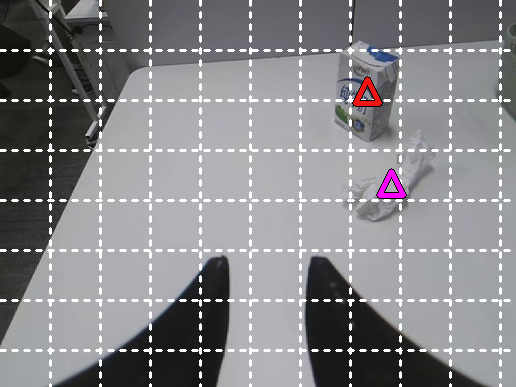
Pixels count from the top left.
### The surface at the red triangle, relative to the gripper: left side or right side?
Right

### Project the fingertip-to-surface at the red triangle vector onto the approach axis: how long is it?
37.1 cm

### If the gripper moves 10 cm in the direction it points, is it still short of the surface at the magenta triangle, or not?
Yes

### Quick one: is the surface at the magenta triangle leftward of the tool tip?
No

